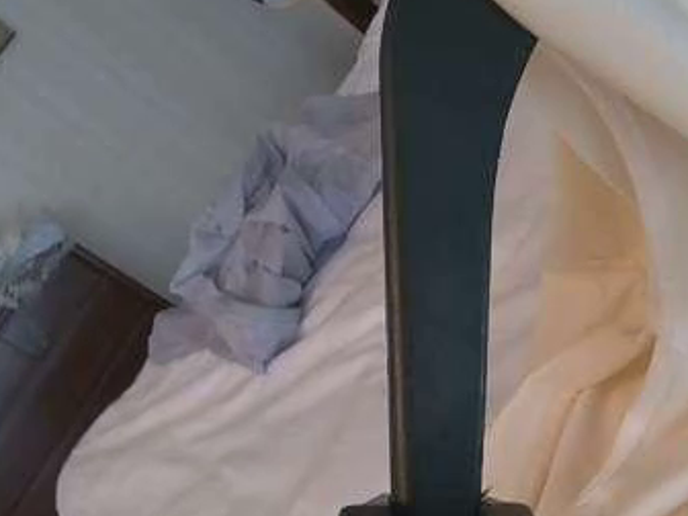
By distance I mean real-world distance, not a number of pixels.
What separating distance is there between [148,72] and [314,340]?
107.29 inches

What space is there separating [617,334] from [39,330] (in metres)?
2.49

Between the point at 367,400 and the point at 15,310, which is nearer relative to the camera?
the point at 367,400

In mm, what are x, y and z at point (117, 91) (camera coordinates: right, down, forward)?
(-866, -634, 3229)

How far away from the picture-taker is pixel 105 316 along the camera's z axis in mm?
2708

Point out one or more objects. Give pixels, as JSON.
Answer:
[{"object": "dark clothes hanger", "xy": [445, 224]}]

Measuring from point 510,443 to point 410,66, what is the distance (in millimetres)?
279

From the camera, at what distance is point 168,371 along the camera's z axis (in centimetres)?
122.7

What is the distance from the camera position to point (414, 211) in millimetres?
198

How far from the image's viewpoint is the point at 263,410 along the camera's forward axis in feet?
2.60

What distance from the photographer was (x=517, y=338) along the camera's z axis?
49.7cm

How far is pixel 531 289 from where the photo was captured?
1.709 ft

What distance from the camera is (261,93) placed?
11.300 feet

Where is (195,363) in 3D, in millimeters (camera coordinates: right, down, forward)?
(-204, 147, 1122)

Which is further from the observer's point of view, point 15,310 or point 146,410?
point 15,310

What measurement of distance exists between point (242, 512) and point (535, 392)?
1.072 feet

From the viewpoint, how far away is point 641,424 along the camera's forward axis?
0.32 metres

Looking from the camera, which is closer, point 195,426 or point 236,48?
point 195,426
